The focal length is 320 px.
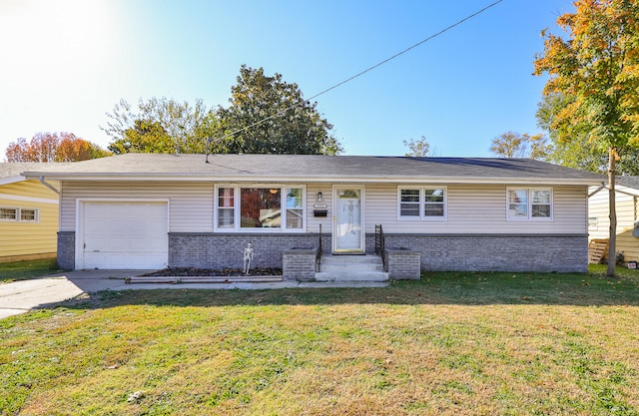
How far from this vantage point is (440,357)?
3.52 meters

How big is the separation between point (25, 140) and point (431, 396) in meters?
51.9

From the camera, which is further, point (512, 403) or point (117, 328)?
point (117, 328)

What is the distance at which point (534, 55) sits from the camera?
9562 millimetres

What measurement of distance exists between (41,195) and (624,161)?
35.0 meters

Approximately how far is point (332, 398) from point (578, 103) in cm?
1051

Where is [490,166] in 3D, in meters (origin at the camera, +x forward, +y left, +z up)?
(11.00, -5.91, 1.45)

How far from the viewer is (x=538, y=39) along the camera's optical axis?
9.66 metres

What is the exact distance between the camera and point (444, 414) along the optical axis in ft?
8.28

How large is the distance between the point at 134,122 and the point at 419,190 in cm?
2338

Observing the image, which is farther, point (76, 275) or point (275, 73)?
point (275, 73)

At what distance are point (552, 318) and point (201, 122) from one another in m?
25.0

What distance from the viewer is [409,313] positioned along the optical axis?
5.17m

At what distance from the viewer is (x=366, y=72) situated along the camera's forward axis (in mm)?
9547

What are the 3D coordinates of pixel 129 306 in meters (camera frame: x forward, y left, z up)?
(5.57, 3.32, -1.73)

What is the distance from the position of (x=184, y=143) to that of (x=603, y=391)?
2582 centimetres

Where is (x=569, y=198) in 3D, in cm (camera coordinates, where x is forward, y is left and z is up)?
(995, -781, 31)

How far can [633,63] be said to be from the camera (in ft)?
25.2

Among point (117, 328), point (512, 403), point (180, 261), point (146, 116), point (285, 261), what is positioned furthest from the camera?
point (146, 116)

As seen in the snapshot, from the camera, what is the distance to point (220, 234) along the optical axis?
31.3 ft

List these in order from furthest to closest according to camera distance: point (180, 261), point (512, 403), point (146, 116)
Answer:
point (146, 116)
point (180, 261)
point (512, 403)

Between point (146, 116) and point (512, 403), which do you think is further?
point (146, 116)

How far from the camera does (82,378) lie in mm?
3066
